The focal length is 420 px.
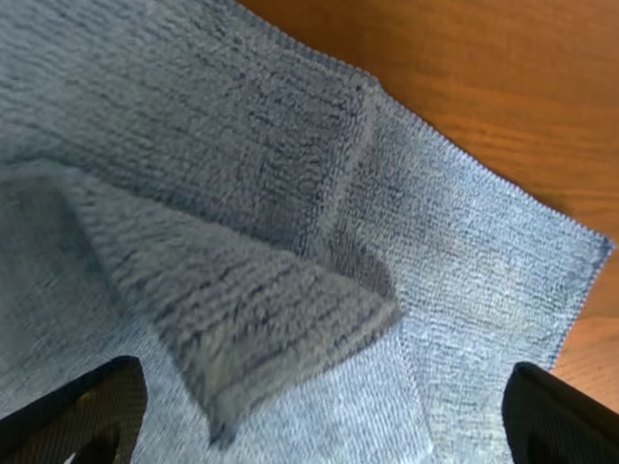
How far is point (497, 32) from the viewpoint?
6.86 inches

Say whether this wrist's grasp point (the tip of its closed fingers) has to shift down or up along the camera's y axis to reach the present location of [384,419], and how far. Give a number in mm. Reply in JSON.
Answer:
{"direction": "down", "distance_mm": 39}

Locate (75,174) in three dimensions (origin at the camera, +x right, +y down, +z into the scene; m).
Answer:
(-0.059, -0.014, 0.106)

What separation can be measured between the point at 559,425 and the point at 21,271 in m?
0.123

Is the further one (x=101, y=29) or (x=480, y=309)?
(x=480, y=309)

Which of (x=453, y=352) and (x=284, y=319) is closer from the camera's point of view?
(x=284, y=319)

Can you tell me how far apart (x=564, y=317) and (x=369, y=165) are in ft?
0.424

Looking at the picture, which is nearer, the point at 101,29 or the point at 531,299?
the point at 101,29

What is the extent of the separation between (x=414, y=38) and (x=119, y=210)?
0.121 meters

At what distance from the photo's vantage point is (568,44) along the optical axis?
0.197 meters

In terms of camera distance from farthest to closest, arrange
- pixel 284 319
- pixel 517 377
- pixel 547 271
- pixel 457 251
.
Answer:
1. pixel 547 271
2. pixel 457 251
3. pixel 284 319
4. pixel 517 377

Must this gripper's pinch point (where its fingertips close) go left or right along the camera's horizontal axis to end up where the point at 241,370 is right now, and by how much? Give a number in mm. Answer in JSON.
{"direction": "left", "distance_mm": 18}

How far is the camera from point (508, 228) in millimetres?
185

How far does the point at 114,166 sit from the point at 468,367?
159 mm

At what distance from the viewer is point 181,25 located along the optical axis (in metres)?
0.118

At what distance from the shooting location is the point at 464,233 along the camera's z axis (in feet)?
0.573

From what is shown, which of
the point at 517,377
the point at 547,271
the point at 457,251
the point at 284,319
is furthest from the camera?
the point at 547,271

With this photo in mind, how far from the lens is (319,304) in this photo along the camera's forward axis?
118 mm

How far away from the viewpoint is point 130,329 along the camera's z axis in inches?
4.61

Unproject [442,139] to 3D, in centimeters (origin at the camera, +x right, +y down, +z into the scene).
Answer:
(5.3, -3.6, 16.4)

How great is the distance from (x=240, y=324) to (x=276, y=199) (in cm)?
4.9

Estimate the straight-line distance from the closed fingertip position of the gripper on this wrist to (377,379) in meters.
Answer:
0.069

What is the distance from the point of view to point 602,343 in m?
0.233

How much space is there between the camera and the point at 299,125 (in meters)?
0.138

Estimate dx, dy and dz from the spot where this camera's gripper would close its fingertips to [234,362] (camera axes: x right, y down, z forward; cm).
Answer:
(-1.9, -0.4, 0.2)

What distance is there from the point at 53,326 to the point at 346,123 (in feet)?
0.348

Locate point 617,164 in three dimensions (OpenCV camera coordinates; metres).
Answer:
(0.170, -0.037, 0.224)
